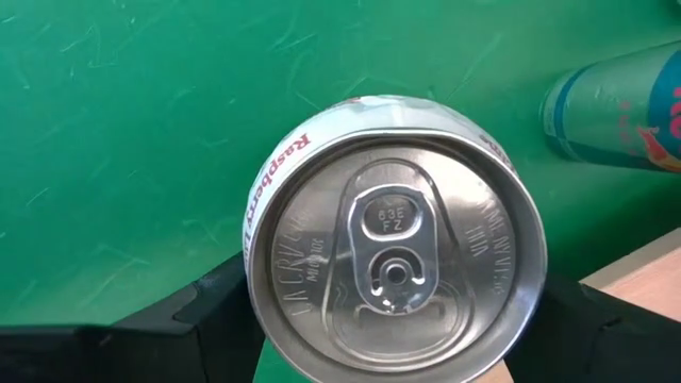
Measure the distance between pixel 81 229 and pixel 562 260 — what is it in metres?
0.27

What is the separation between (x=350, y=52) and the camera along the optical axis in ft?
0.57

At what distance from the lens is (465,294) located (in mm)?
72

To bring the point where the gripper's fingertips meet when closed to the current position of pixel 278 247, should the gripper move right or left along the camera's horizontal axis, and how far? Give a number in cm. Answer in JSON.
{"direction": "left", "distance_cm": 2.4}

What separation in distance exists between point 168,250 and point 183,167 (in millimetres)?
46

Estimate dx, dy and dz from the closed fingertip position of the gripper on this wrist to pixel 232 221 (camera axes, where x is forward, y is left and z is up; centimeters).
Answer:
(7.5, 7.0, 0.5)

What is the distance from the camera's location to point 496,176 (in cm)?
6.9

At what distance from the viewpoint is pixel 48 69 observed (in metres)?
0.17

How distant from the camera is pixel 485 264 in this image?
7.2 cm

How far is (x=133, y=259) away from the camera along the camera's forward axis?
0.607ft

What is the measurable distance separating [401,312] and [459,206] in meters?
0.03

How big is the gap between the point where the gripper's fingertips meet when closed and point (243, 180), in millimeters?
99

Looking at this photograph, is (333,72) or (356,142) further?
(333,72)

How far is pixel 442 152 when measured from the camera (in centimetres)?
6.9

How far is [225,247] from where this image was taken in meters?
0.19

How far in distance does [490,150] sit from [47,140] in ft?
0.69

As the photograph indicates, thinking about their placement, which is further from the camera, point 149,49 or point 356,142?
point 149,49

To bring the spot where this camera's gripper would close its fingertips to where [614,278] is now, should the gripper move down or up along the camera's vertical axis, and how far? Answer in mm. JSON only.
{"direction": "down", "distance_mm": 24}

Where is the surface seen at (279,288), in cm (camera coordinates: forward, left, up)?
(7.2, 1.4, -2.0)

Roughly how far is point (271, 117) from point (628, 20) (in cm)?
19.1

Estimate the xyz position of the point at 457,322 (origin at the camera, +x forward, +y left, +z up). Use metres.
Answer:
(0.073, -0.024, -0.027)

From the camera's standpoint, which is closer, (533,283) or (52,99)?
(533,283)

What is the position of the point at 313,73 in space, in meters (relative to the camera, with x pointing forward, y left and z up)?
(0.177, 0.015, 0.062)

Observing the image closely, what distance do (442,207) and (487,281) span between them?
0.062 ft

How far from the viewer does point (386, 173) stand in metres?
0.07
